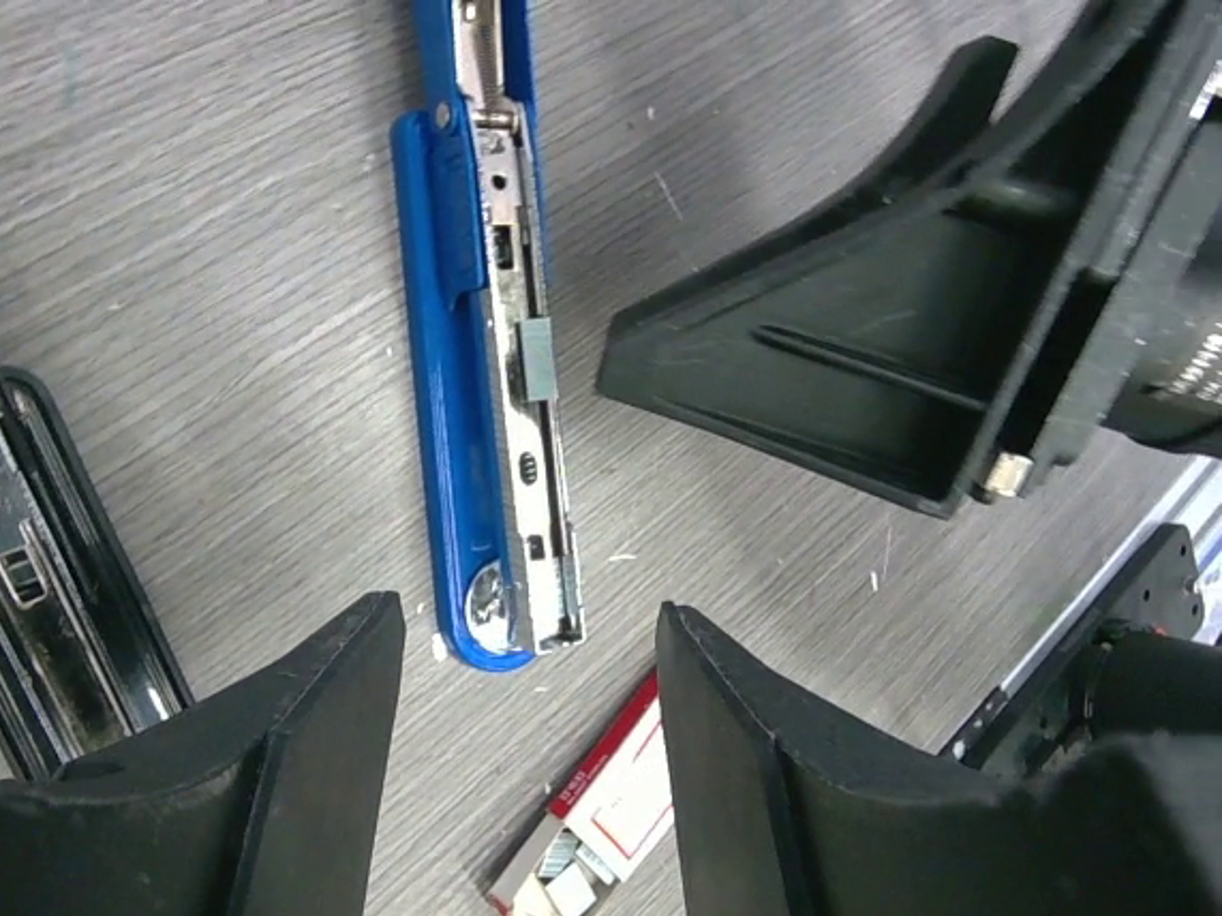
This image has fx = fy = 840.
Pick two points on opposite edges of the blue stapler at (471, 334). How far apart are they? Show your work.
Physical size ~ 3.7 cm
Endpoints: (412, 340), (549, 327)
Apparent size = sqrt((549 - 412)**2 + (340 - 327)**2) = 138 px
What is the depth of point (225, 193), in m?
0.199
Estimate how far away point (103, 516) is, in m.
0.190
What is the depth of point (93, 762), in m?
0.075
